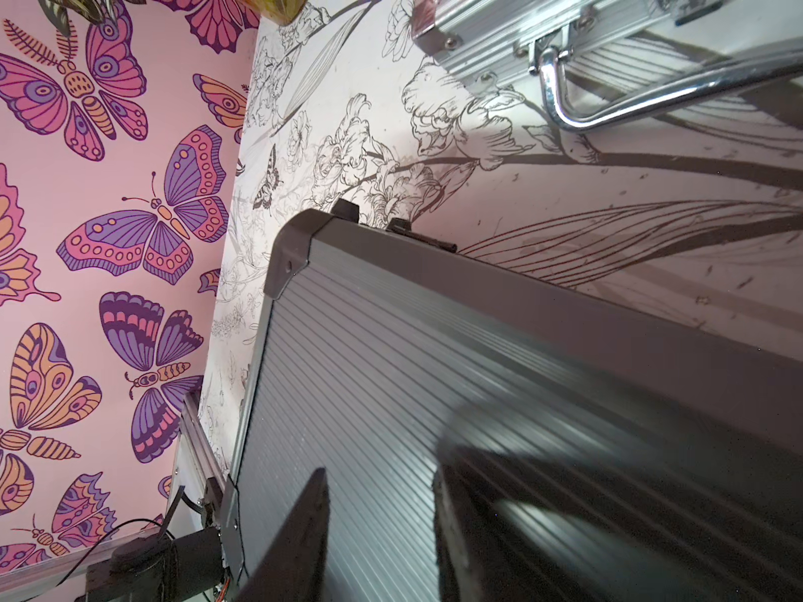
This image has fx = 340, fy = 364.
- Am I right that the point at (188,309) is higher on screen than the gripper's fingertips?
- yes
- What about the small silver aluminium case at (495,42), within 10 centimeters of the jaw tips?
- no
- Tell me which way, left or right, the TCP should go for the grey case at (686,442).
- right
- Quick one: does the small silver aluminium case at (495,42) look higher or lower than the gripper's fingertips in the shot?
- higher
